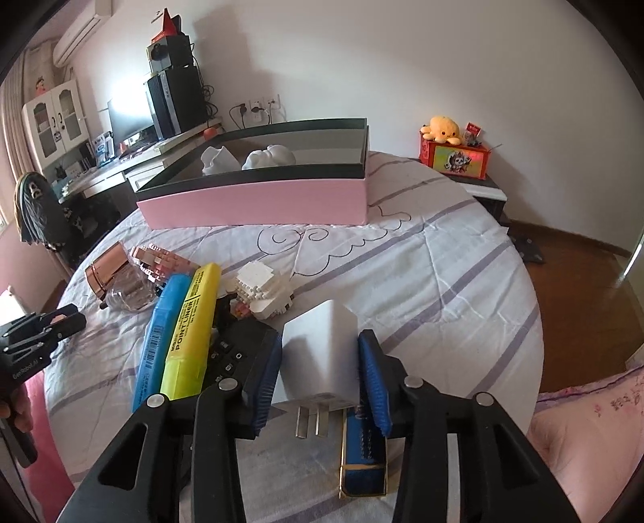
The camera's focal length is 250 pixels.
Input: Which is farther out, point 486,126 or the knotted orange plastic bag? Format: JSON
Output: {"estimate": null}
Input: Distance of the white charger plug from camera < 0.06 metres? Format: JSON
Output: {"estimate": false}
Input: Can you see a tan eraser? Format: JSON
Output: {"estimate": false}
